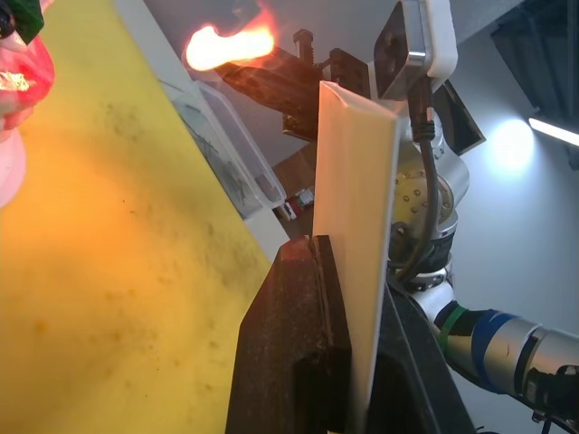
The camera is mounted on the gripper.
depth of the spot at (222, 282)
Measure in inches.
The camera is 13.1 in from the spot at (222, 282).
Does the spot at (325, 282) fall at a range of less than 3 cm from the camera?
No
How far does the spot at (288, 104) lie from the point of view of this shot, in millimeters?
Its depth is about 220 mm.
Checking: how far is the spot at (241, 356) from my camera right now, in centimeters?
Its depth is about 6.0 cm.
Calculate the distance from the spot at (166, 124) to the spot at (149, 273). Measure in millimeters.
Looks like 230 mm.
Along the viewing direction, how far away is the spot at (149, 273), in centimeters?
Maybe 25.0 cm.
